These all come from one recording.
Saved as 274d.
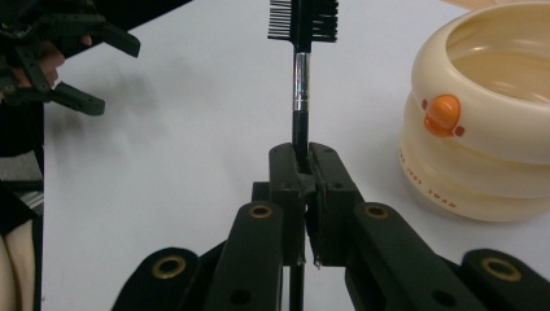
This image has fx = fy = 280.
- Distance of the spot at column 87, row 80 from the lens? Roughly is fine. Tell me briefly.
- About 40 cm from the camera.
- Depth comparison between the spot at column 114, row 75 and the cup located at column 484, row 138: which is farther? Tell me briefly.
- The spot at column 114, row 75 is deeper.
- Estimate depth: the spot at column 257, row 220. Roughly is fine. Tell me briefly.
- It's roughly 7 cm from the lens.
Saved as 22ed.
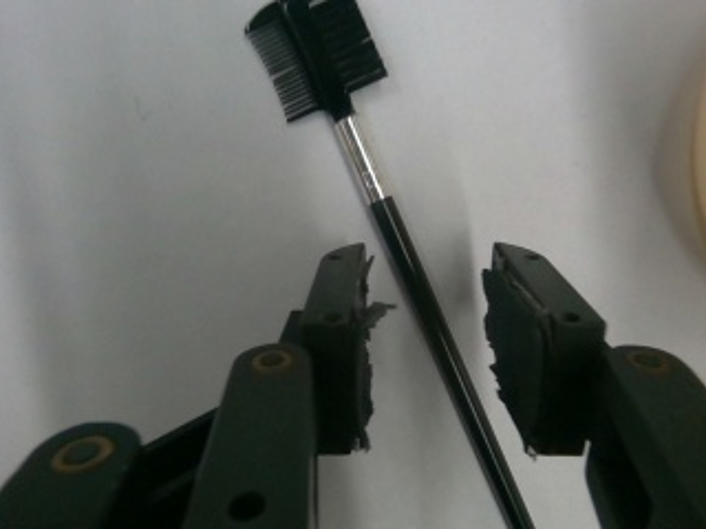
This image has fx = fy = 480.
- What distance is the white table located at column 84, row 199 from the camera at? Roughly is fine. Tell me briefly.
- Maybe 11 cm.
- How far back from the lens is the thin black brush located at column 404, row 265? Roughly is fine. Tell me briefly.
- Maybe 11 cm.
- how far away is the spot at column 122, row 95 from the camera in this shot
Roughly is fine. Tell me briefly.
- About 11 cm from the camera.
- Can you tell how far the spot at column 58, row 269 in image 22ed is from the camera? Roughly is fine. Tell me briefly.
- I'd estimate 11 cm.
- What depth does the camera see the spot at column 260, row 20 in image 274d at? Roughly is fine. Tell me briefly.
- Depth: 40 cm.
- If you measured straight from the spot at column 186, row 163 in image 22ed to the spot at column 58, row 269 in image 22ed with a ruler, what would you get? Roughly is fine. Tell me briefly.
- ~4 cm
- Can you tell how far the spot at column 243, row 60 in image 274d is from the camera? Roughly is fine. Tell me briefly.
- The spot at column 243, row 60 in image 274d sits about 35 cm away.
